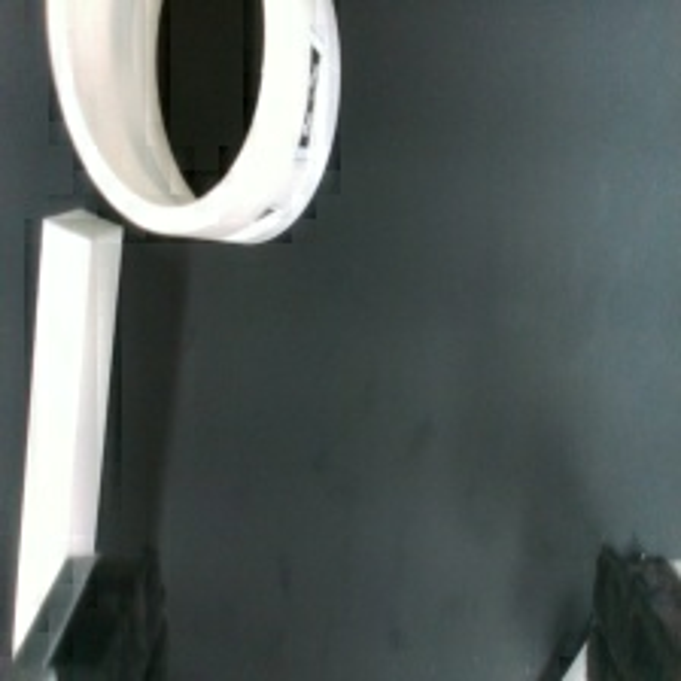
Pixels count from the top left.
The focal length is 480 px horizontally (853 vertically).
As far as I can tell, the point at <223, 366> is 9.4 inches from the camera.
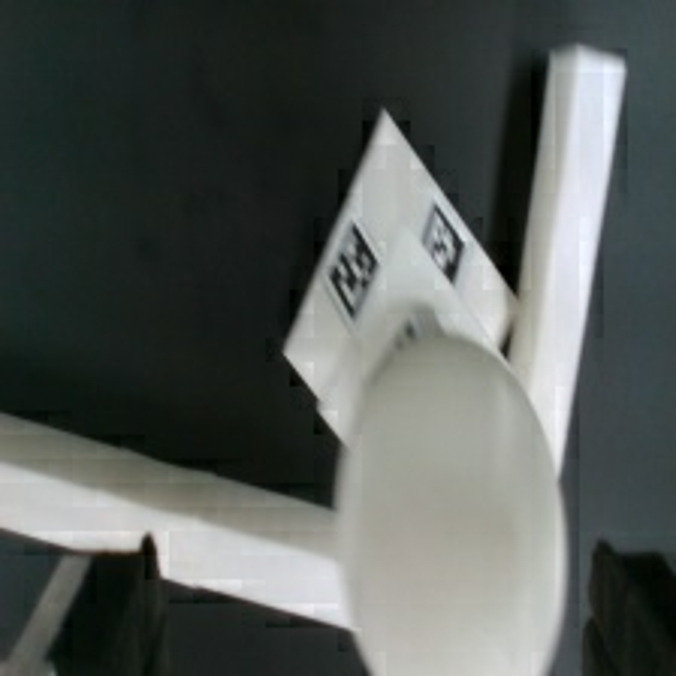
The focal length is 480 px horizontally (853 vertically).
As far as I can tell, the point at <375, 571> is 5.0 inches from the camera.
